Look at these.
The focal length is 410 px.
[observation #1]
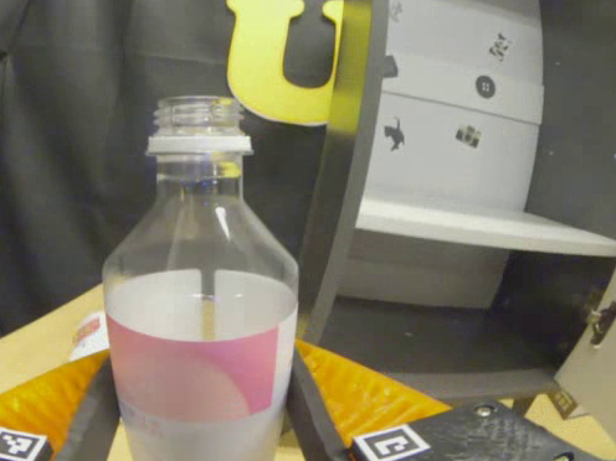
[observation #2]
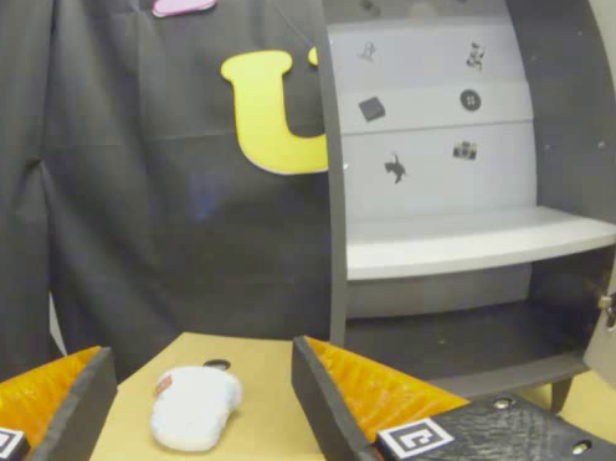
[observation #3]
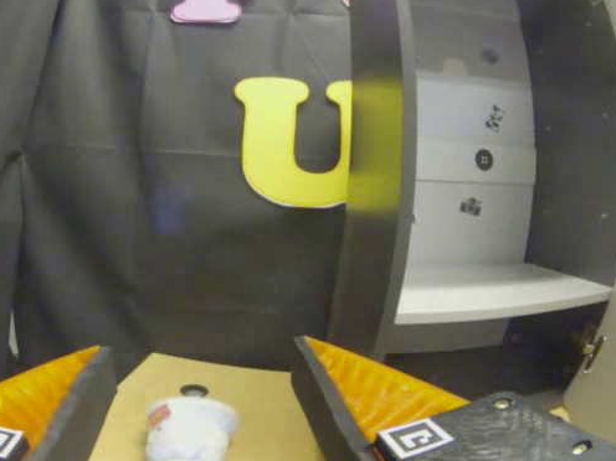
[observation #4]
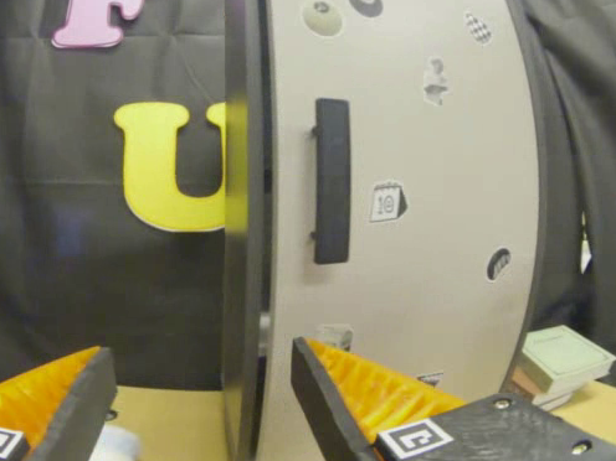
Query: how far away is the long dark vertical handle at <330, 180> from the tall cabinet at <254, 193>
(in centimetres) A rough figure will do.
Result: roughly 8 cm
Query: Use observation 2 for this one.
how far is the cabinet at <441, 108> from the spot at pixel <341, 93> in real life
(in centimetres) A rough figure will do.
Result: roughly 19 cm
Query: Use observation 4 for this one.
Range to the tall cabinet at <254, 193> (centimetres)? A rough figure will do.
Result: roughly 39 cm
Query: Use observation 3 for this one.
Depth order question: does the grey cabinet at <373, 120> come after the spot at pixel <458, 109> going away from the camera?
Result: nope
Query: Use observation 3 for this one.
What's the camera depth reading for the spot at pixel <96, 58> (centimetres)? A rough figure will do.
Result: roughly 80 cm
